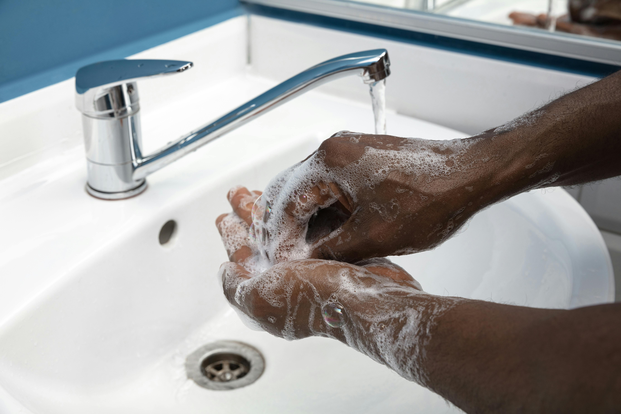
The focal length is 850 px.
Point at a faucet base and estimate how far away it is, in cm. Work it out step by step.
Location: (117, 194)
Edges: (86, 192), (146, 188)
Span in the image = √((146 − 86)² + (192 − 188)²) = 60 px
Real span ≈ 5.0 cm
Depth = focal length × real span ÷ span in the image = 850 × 5.0 ÷ 60 = 70.8 cm
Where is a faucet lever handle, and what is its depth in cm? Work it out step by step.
Location: (118, 84)
Edges: (76, 100), (191, 62)
Span in the image = √((191 − 76)² + (100 − 62)²) = 121 px
Real span ≈ 9.3 cm
Depth = focal length × real span ÷ span in the image = 850 × 9.3 ÷ 121 = 65.3 cm
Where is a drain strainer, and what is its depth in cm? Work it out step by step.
Location: (225, 365)
Edges: (186, 367), (264, 363)
Span in the image = √((264 − 186)² + (367 − 363)²) = 78 px
Real span ≈ 6.9 cm
Depth = focal length × real span ÷ span in the image = 850 × 6.9 ÷ 78 = 75.2 cm
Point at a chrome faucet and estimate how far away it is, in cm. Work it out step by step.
Location: (123, 116)
Edges: (86, 138), (389, 61)
Span in the image = √((389 − 86)² + (138 − 61)²) = 313 px
Real span ≈ 25.0 cm
Depth = focal length × real span ÷ span in the image = 850 × 25.0 ÷ 313 = 67.9 cm
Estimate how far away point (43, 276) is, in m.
0.61
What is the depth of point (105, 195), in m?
0.71
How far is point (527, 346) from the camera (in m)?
0.44
